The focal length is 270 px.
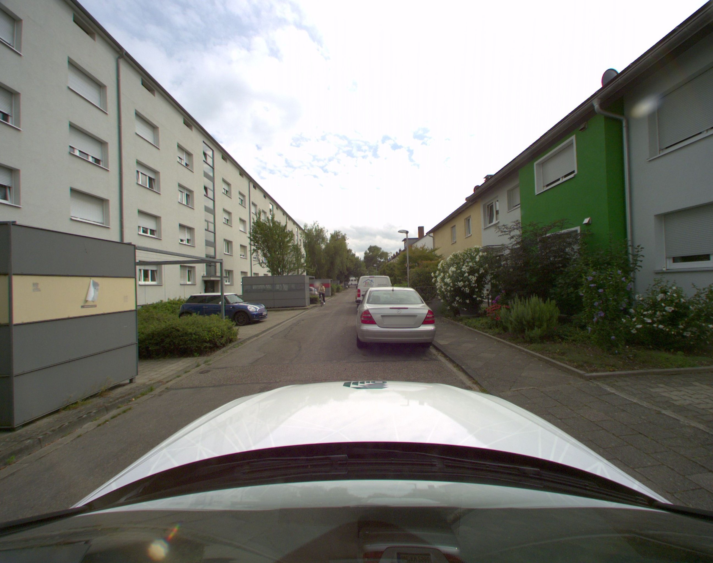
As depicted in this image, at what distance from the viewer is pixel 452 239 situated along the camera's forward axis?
1981cm

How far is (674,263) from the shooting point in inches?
242

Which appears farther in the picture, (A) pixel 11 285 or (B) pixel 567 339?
(B) pixel 567 339

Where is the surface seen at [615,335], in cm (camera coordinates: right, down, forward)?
(454, 98, 477)

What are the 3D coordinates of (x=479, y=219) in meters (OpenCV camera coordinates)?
(6.71, -3.36, 15.11)

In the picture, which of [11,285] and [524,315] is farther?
[524,315]

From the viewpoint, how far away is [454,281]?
9.09 metres

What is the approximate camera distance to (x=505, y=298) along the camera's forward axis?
7931 millimetres

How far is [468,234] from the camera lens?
56.3 feet

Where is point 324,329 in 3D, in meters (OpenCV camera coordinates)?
(-1.26, 1.68, 9.19)

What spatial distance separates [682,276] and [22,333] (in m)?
11.1

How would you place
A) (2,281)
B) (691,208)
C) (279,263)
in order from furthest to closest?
(279,263)
(691,208)
(2,281)

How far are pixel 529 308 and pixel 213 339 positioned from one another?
724 centimetres

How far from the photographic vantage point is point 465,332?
7.44m

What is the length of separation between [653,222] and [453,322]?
5437 millimetres

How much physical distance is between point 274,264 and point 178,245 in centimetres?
741

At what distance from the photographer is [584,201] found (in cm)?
758

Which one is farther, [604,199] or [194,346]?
[604,199]

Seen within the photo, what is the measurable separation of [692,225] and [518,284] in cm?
350

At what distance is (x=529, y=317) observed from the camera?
6.14 meters

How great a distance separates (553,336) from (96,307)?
8302 millimetres

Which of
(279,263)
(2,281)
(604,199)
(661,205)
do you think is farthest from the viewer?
(279,263)

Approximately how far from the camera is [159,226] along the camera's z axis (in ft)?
54.2
